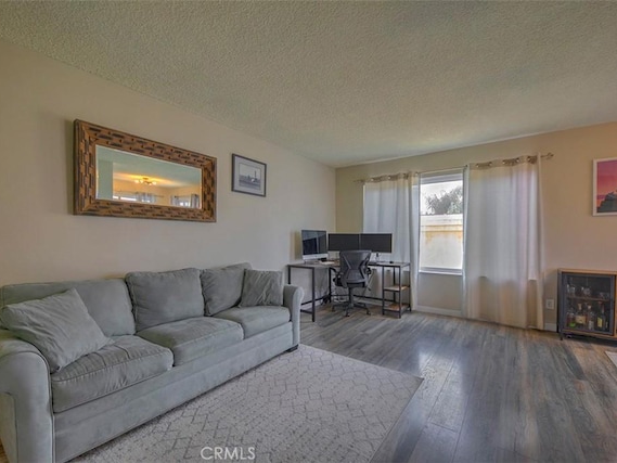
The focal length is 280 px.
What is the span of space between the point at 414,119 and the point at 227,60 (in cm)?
208

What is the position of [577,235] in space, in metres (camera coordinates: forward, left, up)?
(3.31, -3.28, -0.05)

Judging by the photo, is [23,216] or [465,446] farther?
[23,216]

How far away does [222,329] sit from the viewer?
2.23m

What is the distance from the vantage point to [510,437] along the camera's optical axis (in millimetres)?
1631

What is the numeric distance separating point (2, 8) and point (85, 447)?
8.41 ft

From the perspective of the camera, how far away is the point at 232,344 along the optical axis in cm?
226

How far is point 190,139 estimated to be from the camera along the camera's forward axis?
3.04 metres

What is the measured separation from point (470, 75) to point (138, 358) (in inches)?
125

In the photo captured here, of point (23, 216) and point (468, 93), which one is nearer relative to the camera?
point (23, 216)

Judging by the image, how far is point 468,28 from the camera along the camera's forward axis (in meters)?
1.74

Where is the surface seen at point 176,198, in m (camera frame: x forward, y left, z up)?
(2.90, 1.37, 0.34)

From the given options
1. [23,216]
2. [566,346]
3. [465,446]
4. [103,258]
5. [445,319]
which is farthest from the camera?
[445,319]

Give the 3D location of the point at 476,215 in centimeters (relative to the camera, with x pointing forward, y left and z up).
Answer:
(395, -243, 23)

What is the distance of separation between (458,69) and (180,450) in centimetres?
321

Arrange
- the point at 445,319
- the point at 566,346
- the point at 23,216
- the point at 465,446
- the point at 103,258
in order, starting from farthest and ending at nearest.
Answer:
the point at 445,319
the point at 566,346
the point at 103,258
the point at 23,216
the point at 465,446

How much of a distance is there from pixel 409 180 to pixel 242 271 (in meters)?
3.08

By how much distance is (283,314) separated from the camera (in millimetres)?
2763

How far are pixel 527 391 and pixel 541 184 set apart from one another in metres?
2.65

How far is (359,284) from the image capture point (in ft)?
14.1

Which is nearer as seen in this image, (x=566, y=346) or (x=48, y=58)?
(x=48, y=58)

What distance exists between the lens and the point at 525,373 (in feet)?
7.81

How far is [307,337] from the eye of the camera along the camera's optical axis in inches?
130
